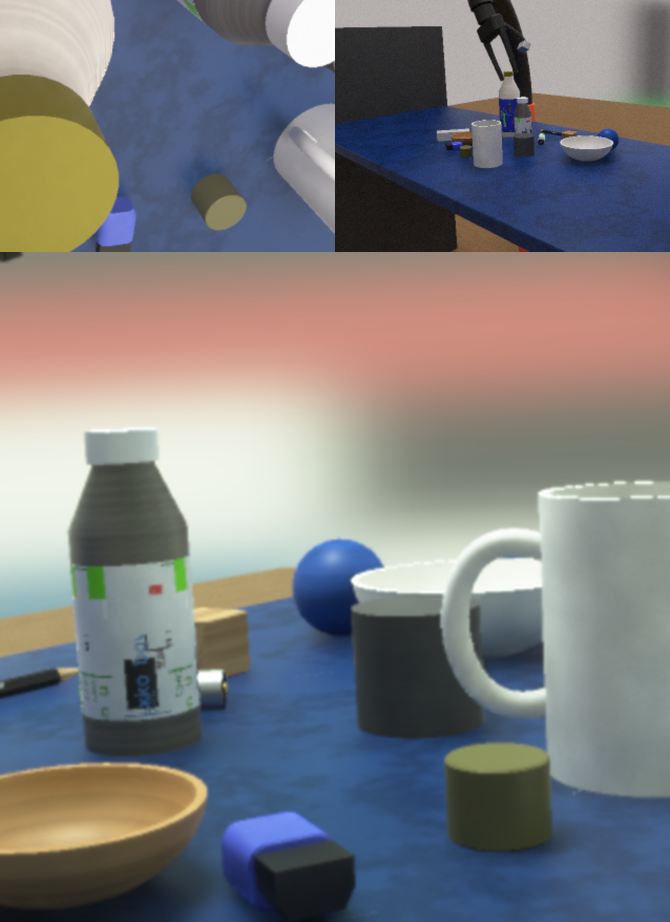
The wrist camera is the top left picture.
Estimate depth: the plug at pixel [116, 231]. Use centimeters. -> 34.6
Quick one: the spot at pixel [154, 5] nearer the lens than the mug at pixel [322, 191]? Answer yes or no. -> yes
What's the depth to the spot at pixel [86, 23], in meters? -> 0.108
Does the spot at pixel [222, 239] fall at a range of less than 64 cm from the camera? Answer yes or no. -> yes
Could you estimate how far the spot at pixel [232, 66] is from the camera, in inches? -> 13.1
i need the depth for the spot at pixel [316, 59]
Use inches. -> 6.9
